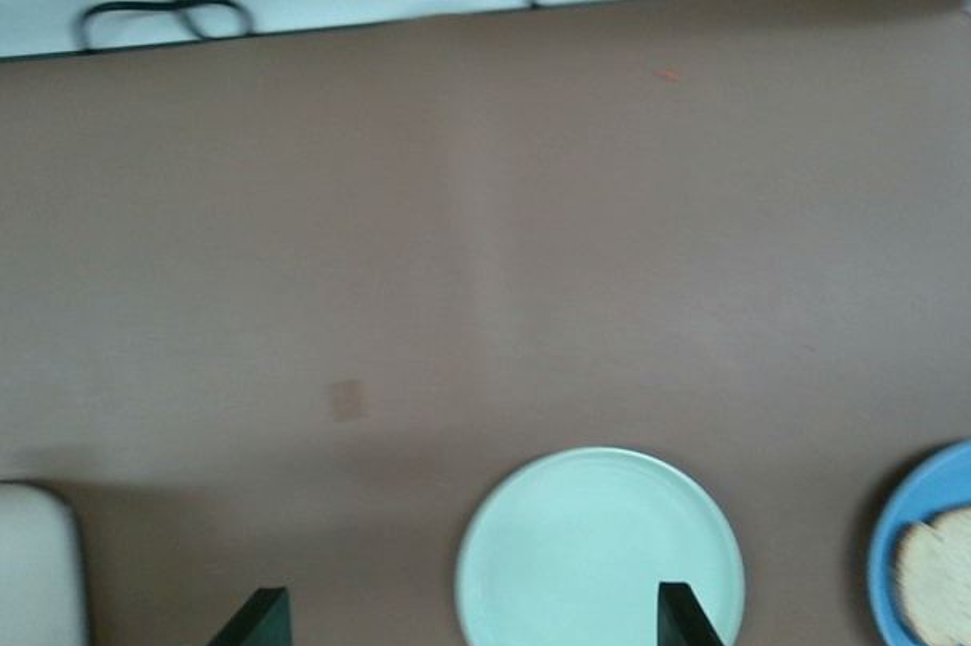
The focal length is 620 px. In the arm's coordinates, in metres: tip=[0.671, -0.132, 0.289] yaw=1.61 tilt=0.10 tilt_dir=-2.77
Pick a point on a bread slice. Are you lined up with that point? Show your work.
Bread slice: pixel (957, 565)
Spot straight below the gripper: (517, 449)
Gap right in the image ≈ 0.311 m
Gap up in the image ≈ -0.086 m
Image right, in the arm's axes = (cos(yaw), sin(yaw)) = (cos(1.61), sin(1.61)) = (-0.039, 0.999)
Image up, in the arm's axes = (-sin(yaw), cos(yaw)) = (-0.999, -0.039)
Move = gap right × image right + gap up × image up = 0.311 × (-0.039, 0.999) + (-0.086) × (-0.999, -0.039) = (0.074, 0.314) m
Target = tip + move = (0.671, -0.132) + (0.074, 0.314) = (0.745, 0.182) m
Distance to move = √(0.074² + 0.314²) = 0.323 m
Lined up (within 0.02 m)? 0.323 ≥ 0.02, so no
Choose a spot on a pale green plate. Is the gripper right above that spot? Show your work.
Pale green plate: pixel (570, 546)
Spot straight below the gripper: (517, 449)
Gap right in the image ≈ 0.037 m
Gap up in the image ≈ -0.071 m
Image right, in the arm's axes = (cos(yaw), sin(yaw)) = (cos(1.61), sin(1.61)) = (-0.039, 0.999)
Image up, in the arm's axes = (-sin(yaw), cos(yaw)) = (-0.999, -0.039)
Move = gap right × image right + gap up × image up = 0.037 × (-0.039, 0.999) + (-0.071) × (-0.999, -0.039) = (0.069, 0.040) m
Target = tip + move = (0.671, -0.132) + (0.069, 0.040) = (0.740, -0.092) m
Distance to move = √(0.069² + 0.040²) = 0.080 m
Lined up (within 0.02 m)? 0.080 ≥ 0.02, so no
